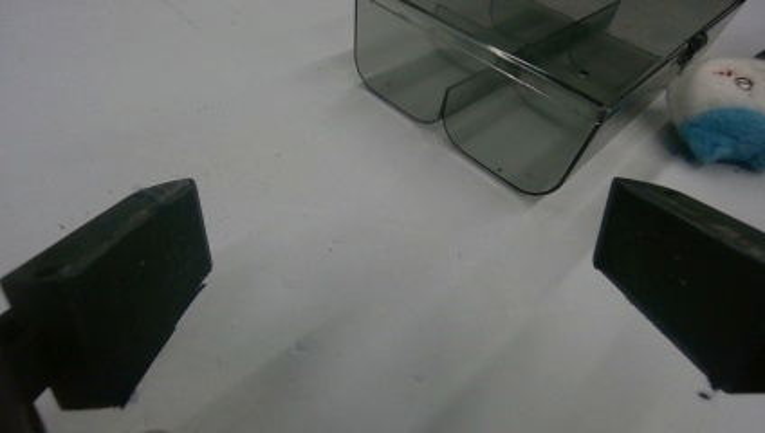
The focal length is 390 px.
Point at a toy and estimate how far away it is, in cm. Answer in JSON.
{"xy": [722, 109], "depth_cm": 18.3}
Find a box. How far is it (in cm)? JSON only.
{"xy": [543, 82], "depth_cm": 12.5}
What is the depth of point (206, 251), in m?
0.078
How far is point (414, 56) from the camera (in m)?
0.162
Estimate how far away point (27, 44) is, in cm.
19.9
